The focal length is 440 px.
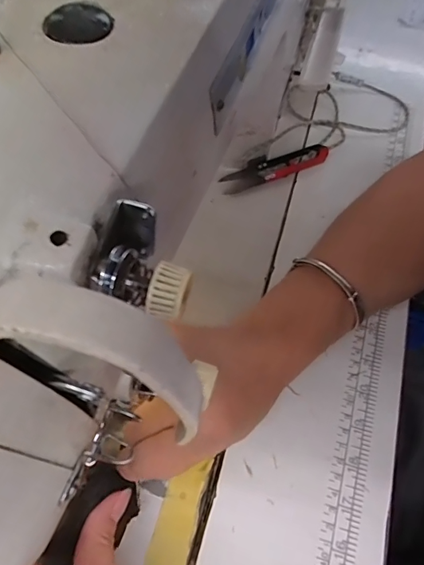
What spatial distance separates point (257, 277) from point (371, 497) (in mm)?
173

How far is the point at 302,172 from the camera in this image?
15.97 inches

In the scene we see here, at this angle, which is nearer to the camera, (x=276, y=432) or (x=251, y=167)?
(x=276, y=432)

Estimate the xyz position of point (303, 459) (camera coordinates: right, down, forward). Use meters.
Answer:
(0.062, 0.119, 0.294)

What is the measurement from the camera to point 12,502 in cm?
10.4

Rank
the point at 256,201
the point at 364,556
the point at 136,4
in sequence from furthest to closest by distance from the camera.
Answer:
1. the point at 256,201
2. the point at 364,556
3. the point at 136,4

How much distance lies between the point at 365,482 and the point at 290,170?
26.0cm

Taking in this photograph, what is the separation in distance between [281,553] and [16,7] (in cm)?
30.5

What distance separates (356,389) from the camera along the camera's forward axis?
31.6 centimetres

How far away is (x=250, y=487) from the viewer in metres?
0.284

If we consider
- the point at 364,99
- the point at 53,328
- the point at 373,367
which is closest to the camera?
the point at 53,328

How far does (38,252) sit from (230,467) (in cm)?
23.3

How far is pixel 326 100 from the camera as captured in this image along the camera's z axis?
436 millimetres

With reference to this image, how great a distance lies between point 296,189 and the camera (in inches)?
15.72

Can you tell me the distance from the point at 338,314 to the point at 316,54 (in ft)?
0.936

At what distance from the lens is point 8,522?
0.336 ft

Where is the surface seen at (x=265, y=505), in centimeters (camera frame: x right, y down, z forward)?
(3.4, 14.2, 27.9)

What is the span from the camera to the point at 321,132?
43.5 cm

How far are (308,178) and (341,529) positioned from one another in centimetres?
28.3

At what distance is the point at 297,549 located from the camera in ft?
0.884

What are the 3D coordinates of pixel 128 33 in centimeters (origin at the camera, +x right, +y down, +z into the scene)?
(-2.7, -8.0, 14.1)

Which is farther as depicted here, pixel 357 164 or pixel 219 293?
pixel 357 164

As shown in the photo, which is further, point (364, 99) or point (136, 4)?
point (364, 99)
